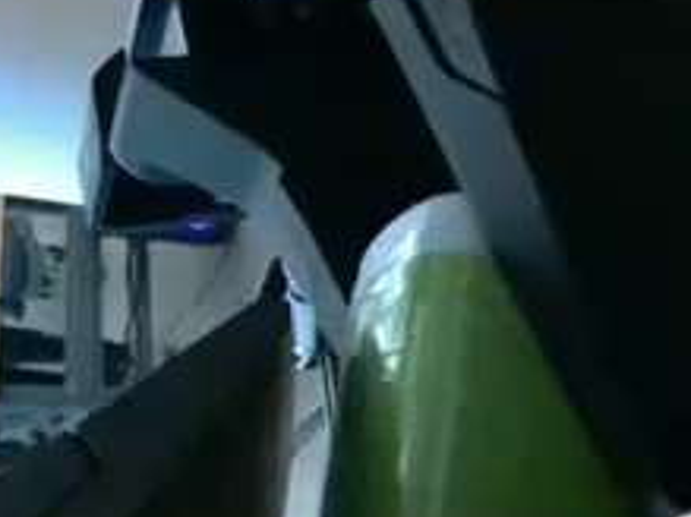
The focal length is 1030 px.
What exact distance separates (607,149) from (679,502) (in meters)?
0.029

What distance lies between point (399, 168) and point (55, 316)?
3.741 metres

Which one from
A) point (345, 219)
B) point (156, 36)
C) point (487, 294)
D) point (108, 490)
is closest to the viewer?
point (108, 490)

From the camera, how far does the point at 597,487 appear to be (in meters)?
0.085

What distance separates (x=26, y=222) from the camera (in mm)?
3786

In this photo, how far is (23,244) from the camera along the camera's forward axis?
3.768m

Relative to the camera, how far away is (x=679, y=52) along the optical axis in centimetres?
8.7

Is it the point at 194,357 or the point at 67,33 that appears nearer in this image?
the point at 194,357

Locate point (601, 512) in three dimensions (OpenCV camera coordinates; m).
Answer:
(0.021, 0.021, 0.085)

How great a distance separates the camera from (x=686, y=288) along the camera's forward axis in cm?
8.4

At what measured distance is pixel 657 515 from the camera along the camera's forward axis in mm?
85

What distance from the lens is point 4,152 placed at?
0.560 meters

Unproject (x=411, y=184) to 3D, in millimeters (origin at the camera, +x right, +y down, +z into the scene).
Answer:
(9, -10, 130)

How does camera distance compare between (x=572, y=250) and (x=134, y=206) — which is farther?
(x=134, y=206)

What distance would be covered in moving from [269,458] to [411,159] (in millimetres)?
65

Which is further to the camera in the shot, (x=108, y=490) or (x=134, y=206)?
(x=134, y=206)

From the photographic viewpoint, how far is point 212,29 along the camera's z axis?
13.9 cm

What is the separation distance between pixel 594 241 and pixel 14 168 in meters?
0.531

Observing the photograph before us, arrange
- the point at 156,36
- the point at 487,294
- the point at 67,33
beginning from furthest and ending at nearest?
the point at 67,33, the point at 156,36, the point at 487,294

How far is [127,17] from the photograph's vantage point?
56.3 centimetres

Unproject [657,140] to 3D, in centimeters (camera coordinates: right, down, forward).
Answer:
(2.7, -1.0, 8.5)
